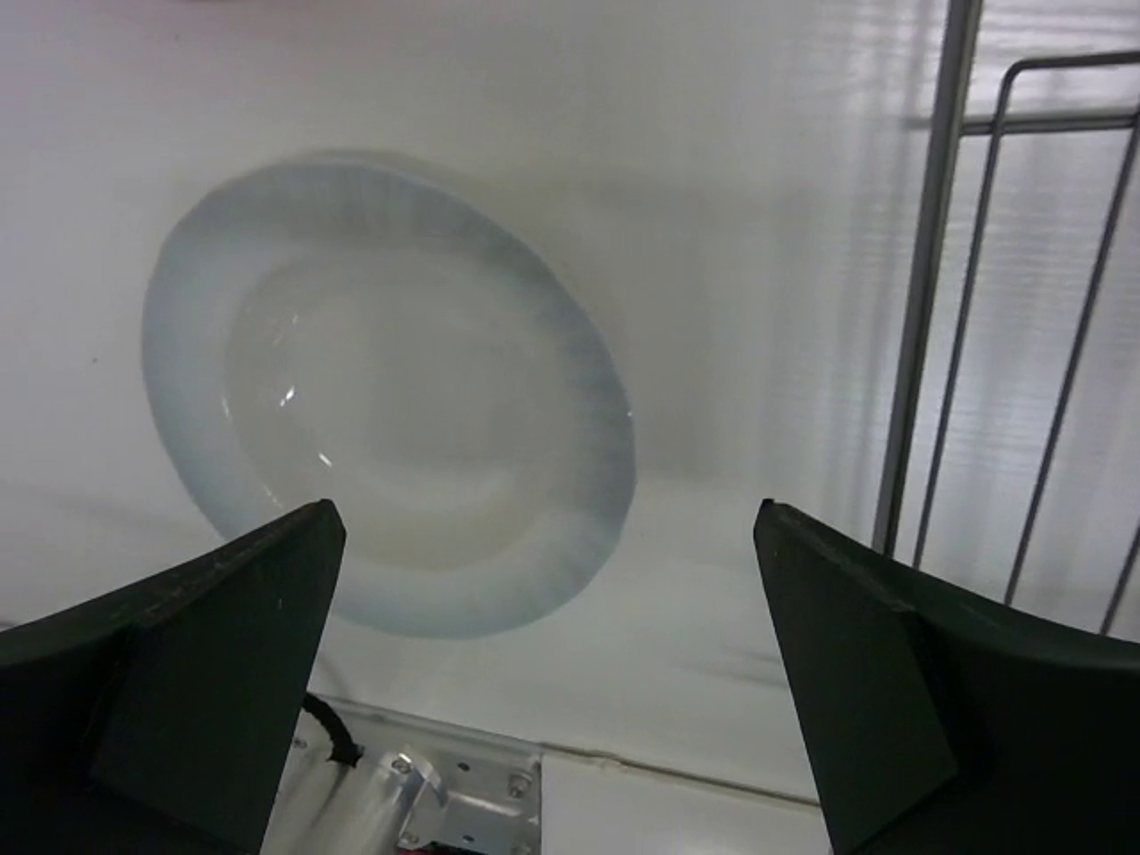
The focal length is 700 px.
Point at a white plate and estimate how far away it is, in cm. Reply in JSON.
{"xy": [358, 346], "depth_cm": 26.2}
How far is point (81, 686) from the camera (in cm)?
7.0
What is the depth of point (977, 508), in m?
0.239
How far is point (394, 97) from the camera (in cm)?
22.3
